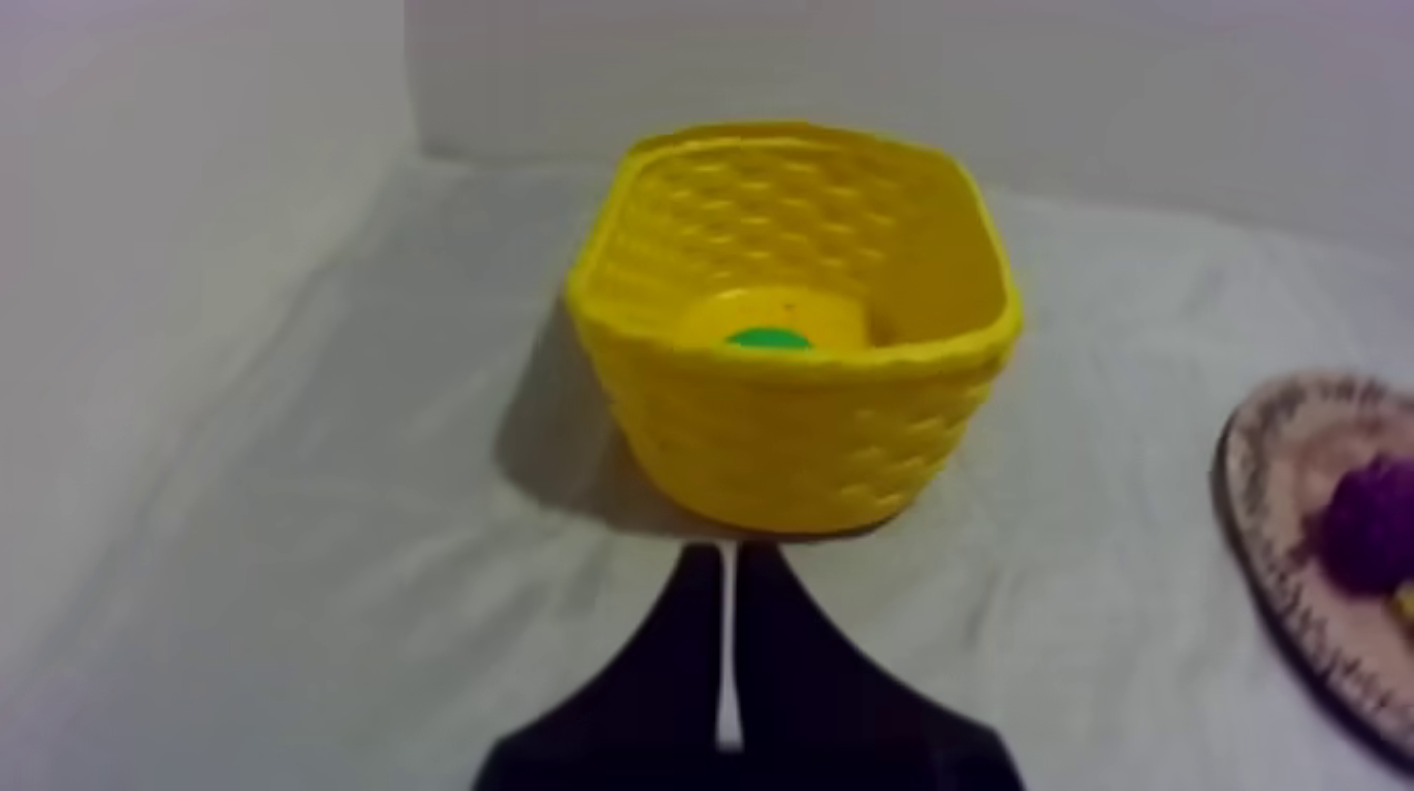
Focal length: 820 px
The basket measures 17.6 cm across.
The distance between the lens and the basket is 29.1 cm.
